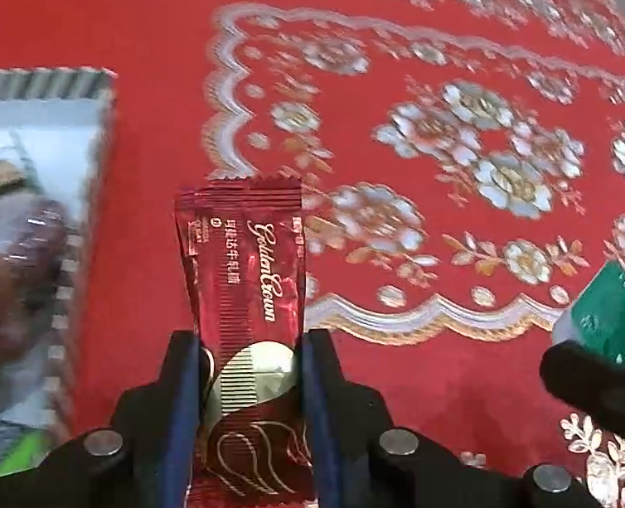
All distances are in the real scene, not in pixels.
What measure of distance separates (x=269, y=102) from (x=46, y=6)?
0.670ft

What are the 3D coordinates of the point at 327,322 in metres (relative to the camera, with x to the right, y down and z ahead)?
(0.006, 0.029, 0.216)

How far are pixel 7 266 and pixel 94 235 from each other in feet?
0.216

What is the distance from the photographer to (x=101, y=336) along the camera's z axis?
189mm

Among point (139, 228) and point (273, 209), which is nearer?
point (273, 209)

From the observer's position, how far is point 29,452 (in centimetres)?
13.0

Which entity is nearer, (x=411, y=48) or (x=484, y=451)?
(x=484, y=451)

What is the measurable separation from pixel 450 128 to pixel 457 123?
11mm

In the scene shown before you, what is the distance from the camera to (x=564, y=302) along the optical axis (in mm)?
253

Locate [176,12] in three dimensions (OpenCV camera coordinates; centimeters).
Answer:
(-9.9, -18.0, 34.1)

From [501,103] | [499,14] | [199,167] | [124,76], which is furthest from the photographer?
[499,14]

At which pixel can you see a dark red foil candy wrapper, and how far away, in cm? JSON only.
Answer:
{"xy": [245, 300], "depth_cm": 12.3}

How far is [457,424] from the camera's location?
20.0 centimetres

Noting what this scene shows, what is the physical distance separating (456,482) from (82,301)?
160 mm

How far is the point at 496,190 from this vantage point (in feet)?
0.961

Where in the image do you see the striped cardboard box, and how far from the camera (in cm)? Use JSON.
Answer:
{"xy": [88, 200], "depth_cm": 18.3}

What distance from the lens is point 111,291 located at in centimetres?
20.1

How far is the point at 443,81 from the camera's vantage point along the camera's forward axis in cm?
35.4

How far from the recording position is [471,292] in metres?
0.243
